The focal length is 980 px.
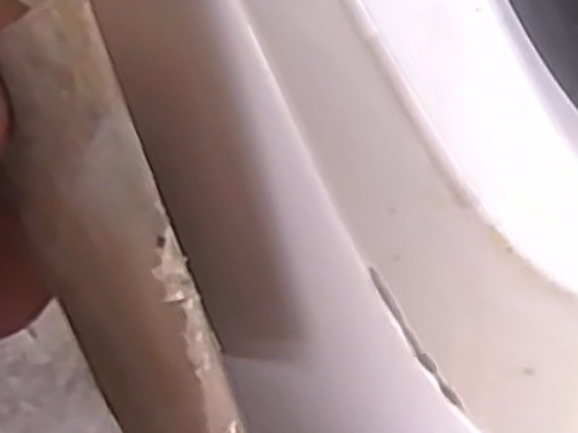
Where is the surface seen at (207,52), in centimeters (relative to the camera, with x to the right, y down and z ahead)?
(-1.9, -4.1, 25.6)

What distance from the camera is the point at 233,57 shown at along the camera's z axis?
253mm

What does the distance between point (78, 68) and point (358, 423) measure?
147 mm

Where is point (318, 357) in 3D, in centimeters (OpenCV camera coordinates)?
(0.9, 4.1, 28.6)

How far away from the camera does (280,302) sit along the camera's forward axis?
28.6 centimetres

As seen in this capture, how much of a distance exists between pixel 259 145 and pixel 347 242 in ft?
0.114

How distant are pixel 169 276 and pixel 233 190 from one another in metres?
0.083

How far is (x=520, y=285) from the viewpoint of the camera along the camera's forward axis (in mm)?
276

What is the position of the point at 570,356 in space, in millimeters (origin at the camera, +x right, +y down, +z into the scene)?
(81, 41, 274)

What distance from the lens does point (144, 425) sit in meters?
0.268

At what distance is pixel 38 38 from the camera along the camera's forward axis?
20.0cm

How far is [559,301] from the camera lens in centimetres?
27.7

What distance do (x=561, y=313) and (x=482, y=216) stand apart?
0.120 feet

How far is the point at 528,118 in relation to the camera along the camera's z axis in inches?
10.36

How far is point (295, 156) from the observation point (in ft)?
0.856

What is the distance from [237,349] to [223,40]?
0.327 feet

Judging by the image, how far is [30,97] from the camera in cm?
21.7

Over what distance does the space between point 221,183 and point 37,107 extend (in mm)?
76
